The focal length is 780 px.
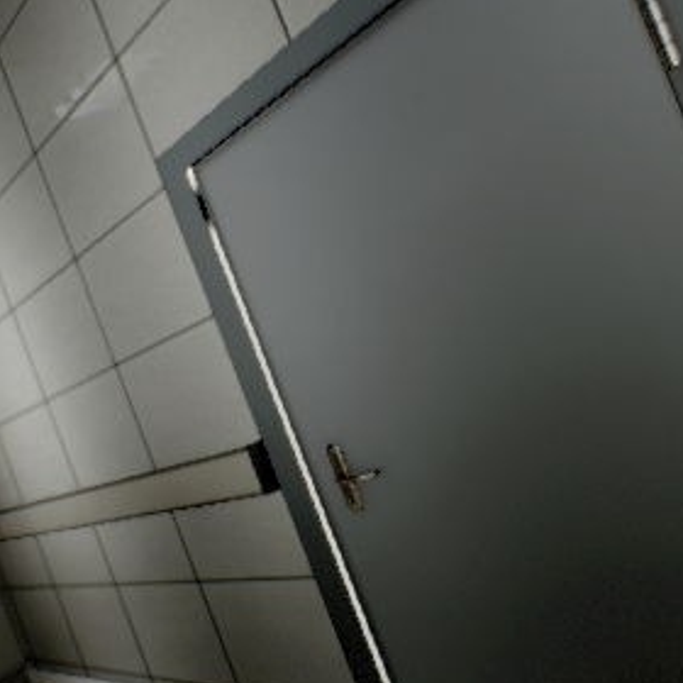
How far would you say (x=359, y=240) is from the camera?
215 centimetres

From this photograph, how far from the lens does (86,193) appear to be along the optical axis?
124 inches

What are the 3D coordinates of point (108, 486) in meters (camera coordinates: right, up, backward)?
(-1.06, -0.65, -3.61)

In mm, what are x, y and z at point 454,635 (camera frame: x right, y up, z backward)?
(335, -856, -2330)

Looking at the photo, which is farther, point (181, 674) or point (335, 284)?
point (181, 674)

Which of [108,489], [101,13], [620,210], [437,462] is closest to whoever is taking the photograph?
[620,210]

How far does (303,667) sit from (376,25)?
89.7 inches

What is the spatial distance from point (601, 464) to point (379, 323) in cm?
70

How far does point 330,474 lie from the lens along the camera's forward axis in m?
2.52

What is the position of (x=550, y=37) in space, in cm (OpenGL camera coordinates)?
(44, 64, -162)

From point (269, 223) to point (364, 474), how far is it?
813mm

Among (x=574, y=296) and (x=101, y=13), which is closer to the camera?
(x=574, y=296)

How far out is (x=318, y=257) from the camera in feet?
7.50

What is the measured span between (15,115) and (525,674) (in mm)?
2955

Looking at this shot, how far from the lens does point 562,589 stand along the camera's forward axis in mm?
2007

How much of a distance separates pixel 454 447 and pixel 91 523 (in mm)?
2379

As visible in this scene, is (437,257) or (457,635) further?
(457,635)

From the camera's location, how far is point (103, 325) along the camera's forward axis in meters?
3.34

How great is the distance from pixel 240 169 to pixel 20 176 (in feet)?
5.17

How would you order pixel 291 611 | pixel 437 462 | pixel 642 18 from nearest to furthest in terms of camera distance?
pixel 642 18, pixel 437 462, pixel 291 611

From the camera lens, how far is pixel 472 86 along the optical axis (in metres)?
1.78

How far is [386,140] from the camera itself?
1990 millimetres

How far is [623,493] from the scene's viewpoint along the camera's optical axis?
181cm
